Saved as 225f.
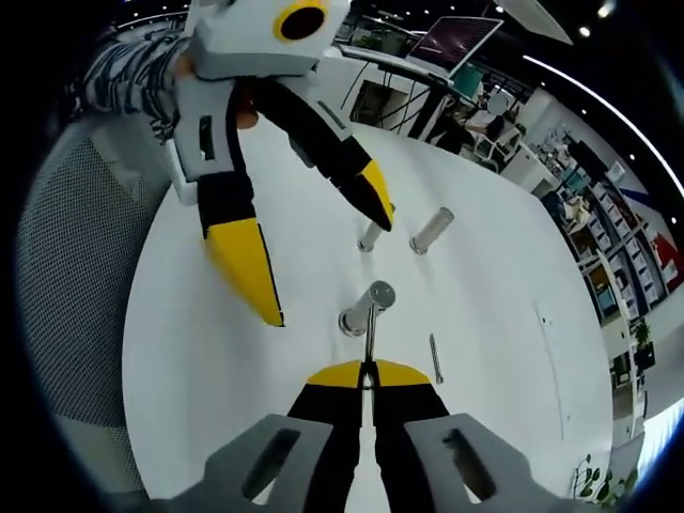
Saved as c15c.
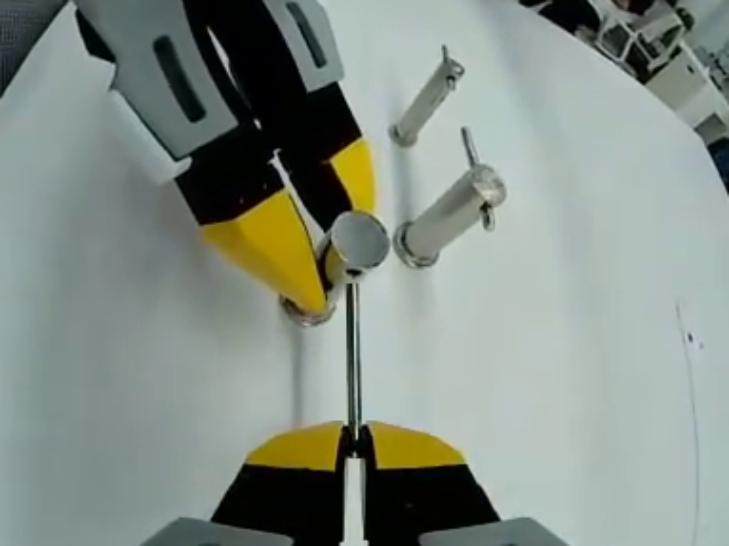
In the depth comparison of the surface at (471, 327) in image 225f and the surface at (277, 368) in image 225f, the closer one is the surface at (277, 368) in image 225f.
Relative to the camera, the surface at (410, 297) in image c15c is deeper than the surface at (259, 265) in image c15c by 8.5 centimeters.
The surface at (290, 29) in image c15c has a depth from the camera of 11.6 centimeters.
